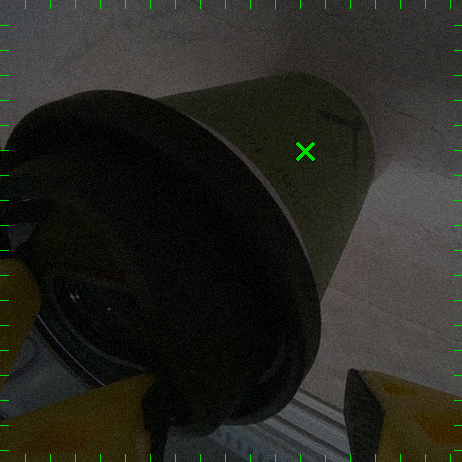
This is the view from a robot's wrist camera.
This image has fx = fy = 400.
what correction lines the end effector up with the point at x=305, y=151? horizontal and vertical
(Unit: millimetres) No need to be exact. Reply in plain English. Translate 12mm right and 50mm up.
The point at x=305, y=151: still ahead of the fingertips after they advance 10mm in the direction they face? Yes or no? yes
